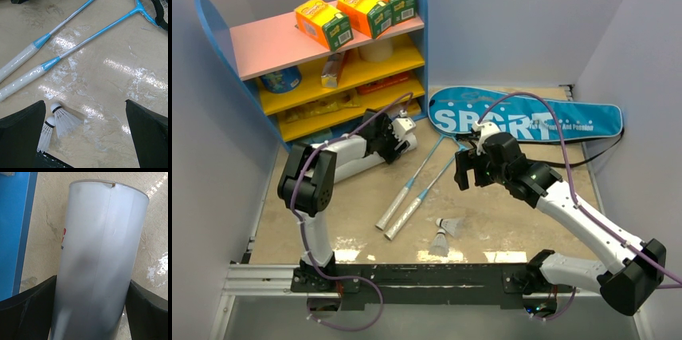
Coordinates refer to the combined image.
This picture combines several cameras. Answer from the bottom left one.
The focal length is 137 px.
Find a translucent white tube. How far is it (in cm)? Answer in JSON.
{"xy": [99, 242], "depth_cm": 8.3}
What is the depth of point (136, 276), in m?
0.151
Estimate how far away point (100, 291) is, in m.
0.089
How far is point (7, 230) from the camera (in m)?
0.159
